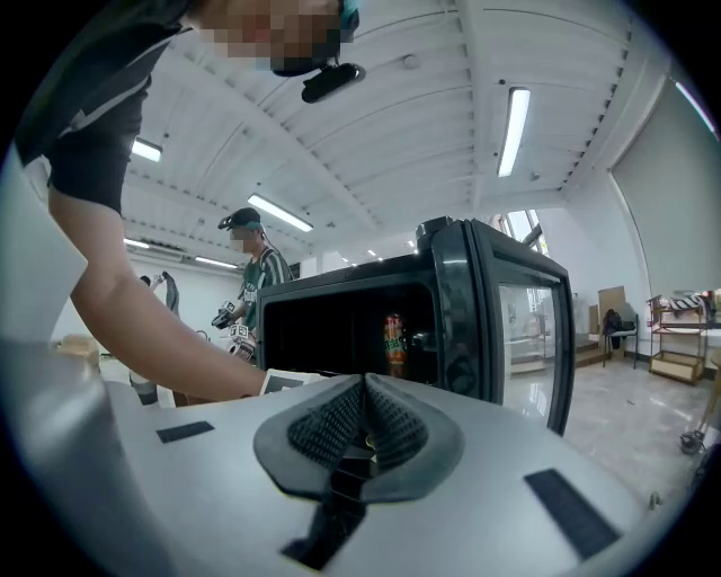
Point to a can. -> <392, 337>
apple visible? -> no
